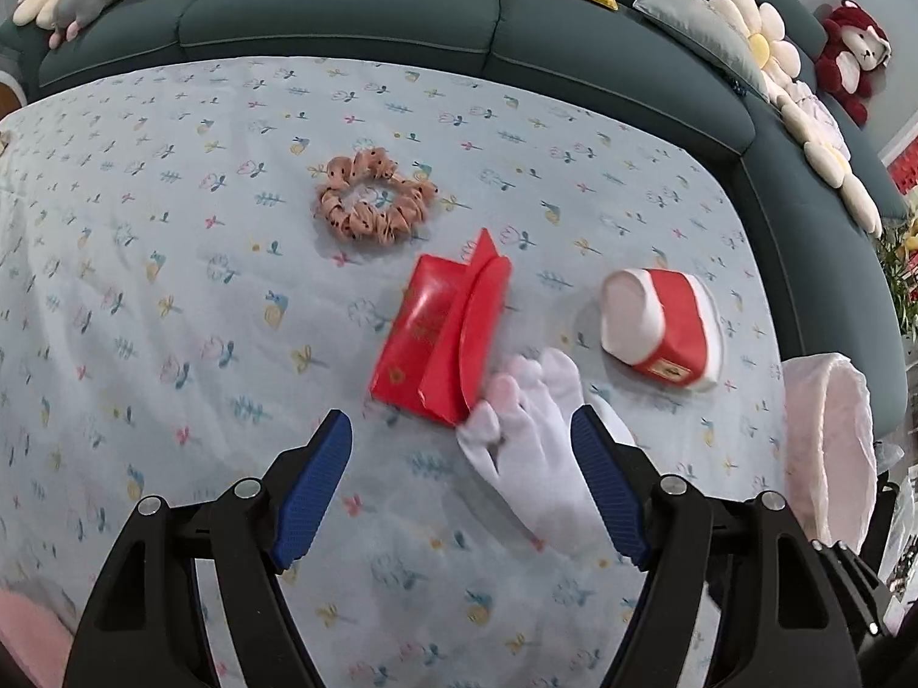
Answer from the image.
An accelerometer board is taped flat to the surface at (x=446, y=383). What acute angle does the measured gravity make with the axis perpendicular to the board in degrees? about 35°
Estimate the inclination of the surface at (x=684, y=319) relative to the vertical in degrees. about 81°
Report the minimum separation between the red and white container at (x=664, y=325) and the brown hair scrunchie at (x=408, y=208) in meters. about 0.11 m
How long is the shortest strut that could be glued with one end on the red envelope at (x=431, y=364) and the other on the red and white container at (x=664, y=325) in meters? about 0.06 m
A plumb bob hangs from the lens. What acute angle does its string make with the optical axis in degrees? about 22°
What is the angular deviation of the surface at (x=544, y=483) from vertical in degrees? about 69°
